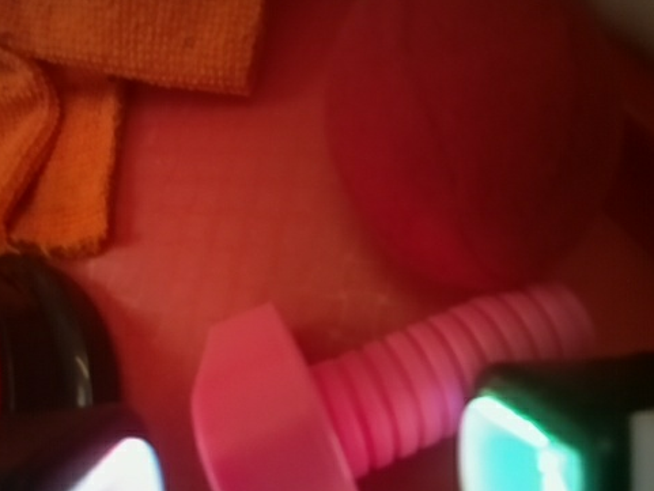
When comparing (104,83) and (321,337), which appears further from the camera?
(104,83)

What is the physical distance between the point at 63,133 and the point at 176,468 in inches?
3.53

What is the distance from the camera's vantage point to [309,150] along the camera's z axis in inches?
3.99

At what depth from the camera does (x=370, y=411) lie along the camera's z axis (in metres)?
0.062

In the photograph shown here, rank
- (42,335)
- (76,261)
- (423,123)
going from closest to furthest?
(423,123) → (42,335) → (76,261)

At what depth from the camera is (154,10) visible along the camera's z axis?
3.90 inches

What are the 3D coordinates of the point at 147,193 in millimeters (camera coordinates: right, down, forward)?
(-43, -12, 106)

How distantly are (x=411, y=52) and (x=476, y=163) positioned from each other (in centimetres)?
1.7

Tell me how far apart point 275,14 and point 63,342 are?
93 millimetres

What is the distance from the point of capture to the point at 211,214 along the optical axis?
0.331 ft

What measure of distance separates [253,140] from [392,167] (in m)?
0.051

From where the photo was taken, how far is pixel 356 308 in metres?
0.087

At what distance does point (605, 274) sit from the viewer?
0.266 feet

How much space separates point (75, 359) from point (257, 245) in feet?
0.141

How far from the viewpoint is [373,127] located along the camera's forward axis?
0.213ft

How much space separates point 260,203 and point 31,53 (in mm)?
69

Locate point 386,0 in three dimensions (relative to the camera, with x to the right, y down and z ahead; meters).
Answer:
(0.008, -0.033, 0.062)

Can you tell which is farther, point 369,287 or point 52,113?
point 52,113

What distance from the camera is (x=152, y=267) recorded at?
99mm

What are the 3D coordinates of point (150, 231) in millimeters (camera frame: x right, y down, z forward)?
(-41, -3, 102)

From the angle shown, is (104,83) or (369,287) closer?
(369,287)

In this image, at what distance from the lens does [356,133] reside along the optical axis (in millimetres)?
68

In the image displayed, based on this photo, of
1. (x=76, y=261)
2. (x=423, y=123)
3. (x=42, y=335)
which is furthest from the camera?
(x=76, y=261)
